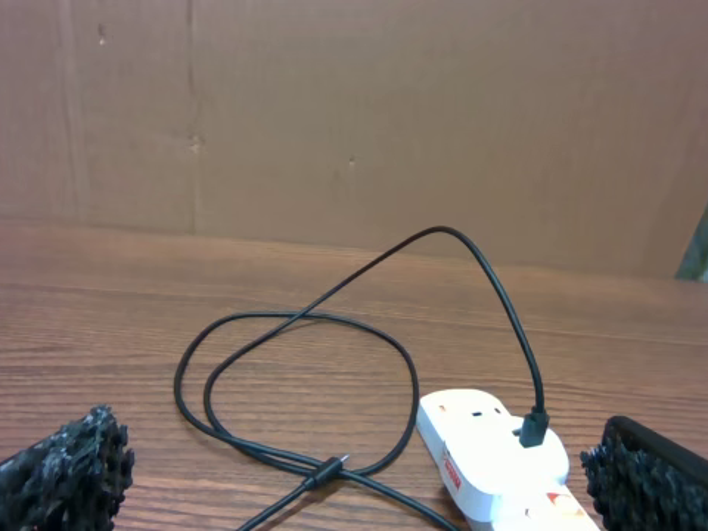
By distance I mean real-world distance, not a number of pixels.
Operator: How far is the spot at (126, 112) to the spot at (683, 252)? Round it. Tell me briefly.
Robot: 0.74 m or so.
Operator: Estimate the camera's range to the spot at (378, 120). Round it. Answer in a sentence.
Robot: I'd say 0.57 m.
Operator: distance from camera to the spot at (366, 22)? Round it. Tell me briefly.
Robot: Approximately 0.53 m.
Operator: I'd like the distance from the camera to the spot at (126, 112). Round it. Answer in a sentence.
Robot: I'd estimate 0.57 m.
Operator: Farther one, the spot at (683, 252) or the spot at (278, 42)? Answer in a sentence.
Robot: The spot at (683, 252), it's more distant.
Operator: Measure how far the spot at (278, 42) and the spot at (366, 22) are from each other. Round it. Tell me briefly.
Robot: Looks like 0.10 m.
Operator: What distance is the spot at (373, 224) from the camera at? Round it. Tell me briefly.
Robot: Roughly 0.62 m.
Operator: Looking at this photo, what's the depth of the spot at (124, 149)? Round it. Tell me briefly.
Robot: Around 0.59 m.
